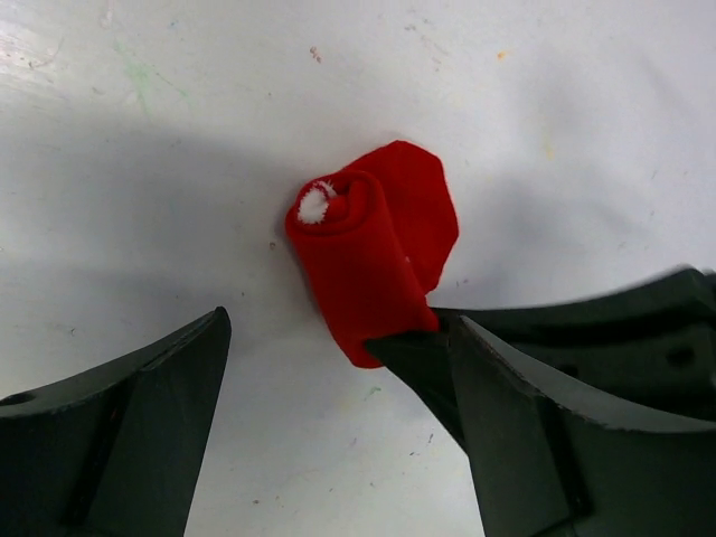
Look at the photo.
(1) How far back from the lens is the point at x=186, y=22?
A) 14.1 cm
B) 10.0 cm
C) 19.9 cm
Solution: A
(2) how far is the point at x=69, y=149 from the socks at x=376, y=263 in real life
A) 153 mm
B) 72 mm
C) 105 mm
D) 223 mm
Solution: C
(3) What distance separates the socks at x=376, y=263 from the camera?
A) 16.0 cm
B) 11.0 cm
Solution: A
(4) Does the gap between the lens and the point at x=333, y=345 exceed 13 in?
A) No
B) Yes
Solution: A
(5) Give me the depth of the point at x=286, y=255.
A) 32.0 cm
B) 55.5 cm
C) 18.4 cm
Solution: C
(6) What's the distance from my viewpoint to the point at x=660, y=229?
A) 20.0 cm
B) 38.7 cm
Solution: B
